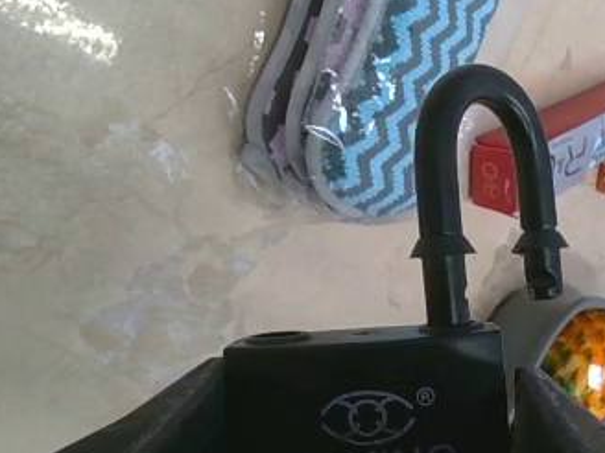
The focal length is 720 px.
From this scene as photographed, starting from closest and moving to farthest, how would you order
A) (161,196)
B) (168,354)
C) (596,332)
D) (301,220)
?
(161,196) < (168,354) < (301,220) < (596,332)

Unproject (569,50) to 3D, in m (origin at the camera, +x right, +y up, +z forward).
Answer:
(0.194, 0.129, 0.506)

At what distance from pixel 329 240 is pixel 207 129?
0.361 feet

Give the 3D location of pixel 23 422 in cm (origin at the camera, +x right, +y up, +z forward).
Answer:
(-11.5, -8.2, 31.7)

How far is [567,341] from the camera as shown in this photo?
57.0cm

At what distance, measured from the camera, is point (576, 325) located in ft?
1.900

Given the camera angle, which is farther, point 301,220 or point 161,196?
point 301,220

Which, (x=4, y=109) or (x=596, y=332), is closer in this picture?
(x=4, y=109)

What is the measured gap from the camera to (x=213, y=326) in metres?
0.370

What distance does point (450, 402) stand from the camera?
12.3cm

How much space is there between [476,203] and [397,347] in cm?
37.2

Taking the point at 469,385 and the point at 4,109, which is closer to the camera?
the point at 469,385

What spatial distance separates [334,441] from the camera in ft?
0.410

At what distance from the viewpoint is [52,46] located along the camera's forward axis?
0.885 feet

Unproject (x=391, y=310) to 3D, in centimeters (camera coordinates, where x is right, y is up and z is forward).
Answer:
(6.0, -5.6, 47.4)

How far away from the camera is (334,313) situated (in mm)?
433

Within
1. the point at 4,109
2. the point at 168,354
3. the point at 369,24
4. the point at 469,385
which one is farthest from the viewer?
the point at 168,354

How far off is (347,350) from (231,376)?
0.022 m

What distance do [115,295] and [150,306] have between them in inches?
0.77

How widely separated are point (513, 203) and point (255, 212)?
0.606ft

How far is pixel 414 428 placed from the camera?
0.404ft

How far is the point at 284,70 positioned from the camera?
0.321 meters
